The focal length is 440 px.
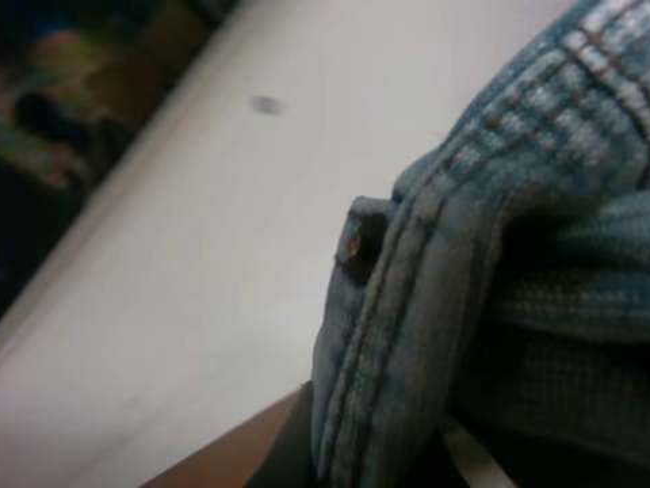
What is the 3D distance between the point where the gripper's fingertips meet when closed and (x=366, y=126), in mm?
349

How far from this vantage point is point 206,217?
473 millimetres

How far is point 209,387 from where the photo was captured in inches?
27.08

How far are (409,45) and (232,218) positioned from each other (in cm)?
24.7

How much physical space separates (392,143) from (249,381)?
0.44 metres

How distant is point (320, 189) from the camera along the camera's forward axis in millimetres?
454

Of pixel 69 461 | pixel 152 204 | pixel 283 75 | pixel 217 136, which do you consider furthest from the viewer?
pixel 69 461

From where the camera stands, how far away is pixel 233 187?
44.9 cm

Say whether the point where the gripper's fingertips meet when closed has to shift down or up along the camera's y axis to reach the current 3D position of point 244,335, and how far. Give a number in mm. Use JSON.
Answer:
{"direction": "down", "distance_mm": 91}

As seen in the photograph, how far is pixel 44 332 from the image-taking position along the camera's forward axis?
58.7cm

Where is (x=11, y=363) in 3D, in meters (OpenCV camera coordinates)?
(-0.444, 0.170, 0.630)

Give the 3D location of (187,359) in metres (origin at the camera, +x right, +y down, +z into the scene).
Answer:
(-0.197, 0.167, 0.637)

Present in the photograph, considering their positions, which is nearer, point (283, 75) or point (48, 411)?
point (283, 75)

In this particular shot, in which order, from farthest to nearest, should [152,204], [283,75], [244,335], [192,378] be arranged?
[192,378], [244,335], [152,204], [283,75]

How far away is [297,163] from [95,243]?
9.81 inches

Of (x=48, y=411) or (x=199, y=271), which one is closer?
(x=199, y=271)

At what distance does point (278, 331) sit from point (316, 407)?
0.54 meters

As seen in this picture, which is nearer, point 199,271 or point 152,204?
point 152,204

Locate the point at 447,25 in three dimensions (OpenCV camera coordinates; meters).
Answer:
(0.100, -0.179, 0.354)

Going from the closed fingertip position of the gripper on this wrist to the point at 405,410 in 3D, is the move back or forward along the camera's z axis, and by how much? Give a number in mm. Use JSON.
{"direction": "back", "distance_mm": 31}

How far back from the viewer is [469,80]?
385 mm

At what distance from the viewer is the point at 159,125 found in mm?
412

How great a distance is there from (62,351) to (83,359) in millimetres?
29

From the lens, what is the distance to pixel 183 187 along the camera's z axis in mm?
447

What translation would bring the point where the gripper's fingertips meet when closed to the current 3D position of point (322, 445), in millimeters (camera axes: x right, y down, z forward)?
(-3, -4, -27)

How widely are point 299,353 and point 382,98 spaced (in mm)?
389

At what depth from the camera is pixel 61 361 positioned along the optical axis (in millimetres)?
631
